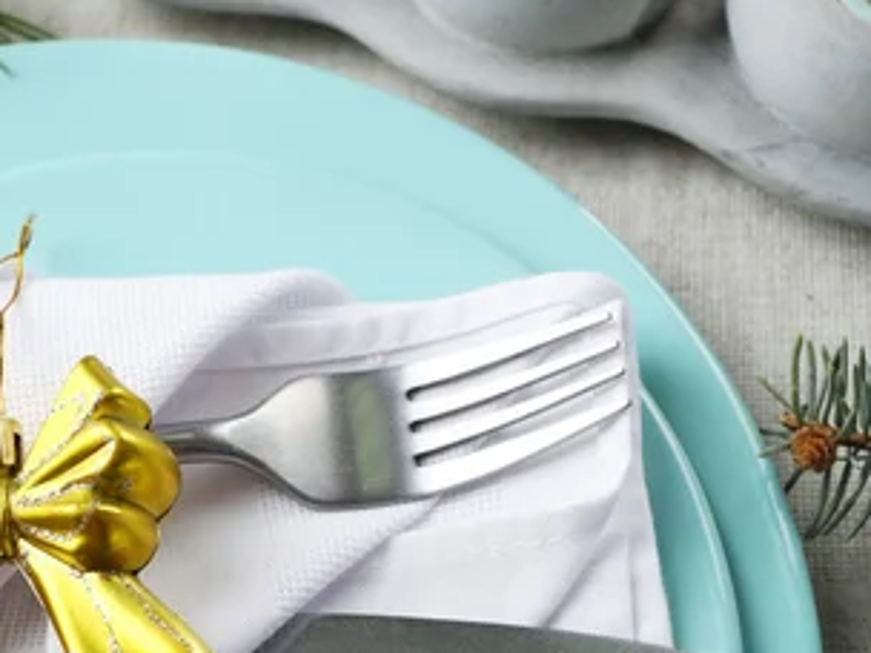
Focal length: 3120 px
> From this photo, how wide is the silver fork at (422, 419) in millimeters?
~23 mm
